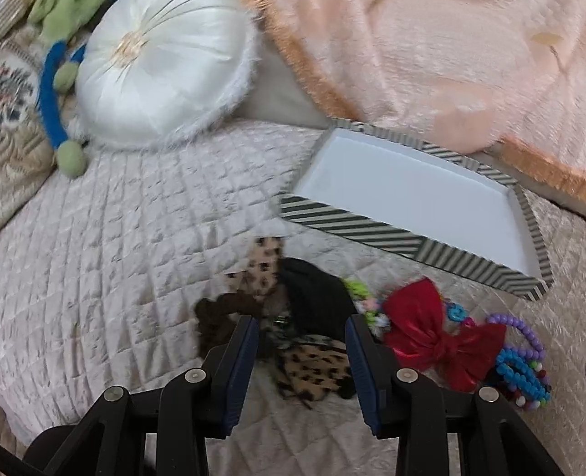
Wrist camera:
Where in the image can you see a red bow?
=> column 435, row 332
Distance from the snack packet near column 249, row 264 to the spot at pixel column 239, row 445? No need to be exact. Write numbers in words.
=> no snack packet in view
